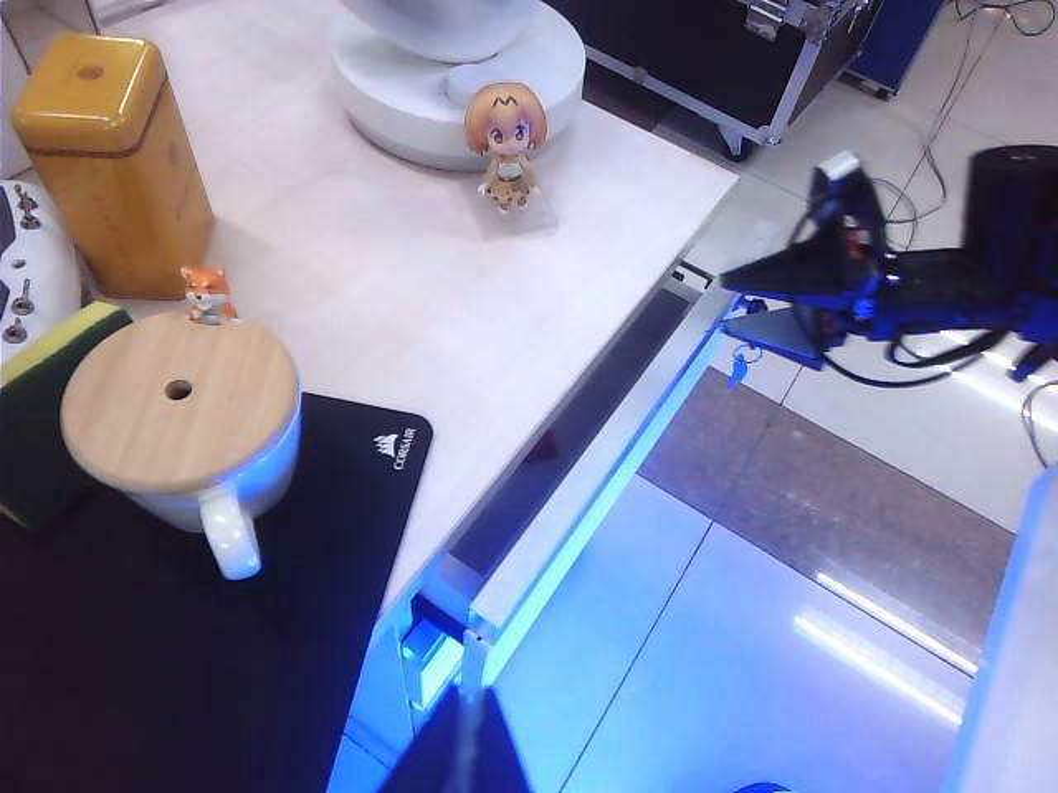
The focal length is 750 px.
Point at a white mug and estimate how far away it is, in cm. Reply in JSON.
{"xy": [222, 511], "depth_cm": 33.7}
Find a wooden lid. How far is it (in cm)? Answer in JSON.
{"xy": [174, 400], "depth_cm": 35.3}
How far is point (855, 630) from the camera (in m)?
1.185
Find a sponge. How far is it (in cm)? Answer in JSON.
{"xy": [42, 478], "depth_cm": 37.9}
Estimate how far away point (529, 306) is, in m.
0.525
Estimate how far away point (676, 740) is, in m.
1.063
